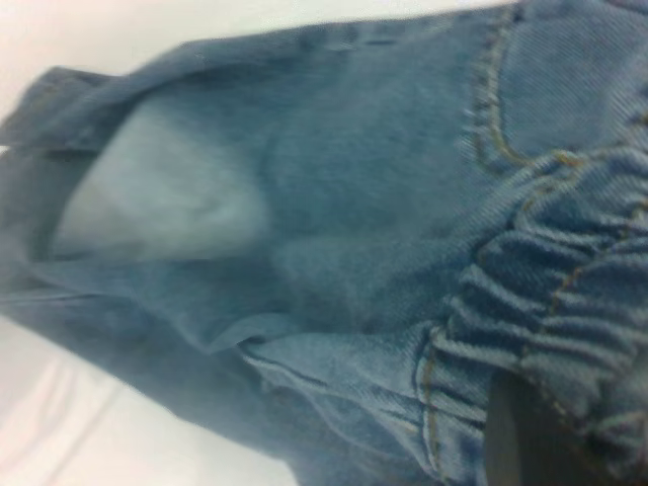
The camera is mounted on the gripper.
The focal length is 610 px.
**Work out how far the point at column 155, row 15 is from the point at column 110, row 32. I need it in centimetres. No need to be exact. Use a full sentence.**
The direct distance between the point at column 155, row 15 and the point at column 110, row 32 works out to 4 cm.

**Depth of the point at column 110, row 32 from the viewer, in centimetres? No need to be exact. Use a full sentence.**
The range from the camera to the point at column 110, row 32 is 44 cm.

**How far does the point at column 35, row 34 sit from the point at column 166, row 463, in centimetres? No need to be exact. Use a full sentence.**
In the real scene, the point at column 166, row 463 and the point at column 35, row 34 are separated by 35 cm, point to point.

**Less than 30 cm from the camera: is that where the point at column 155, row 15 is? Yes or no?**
no

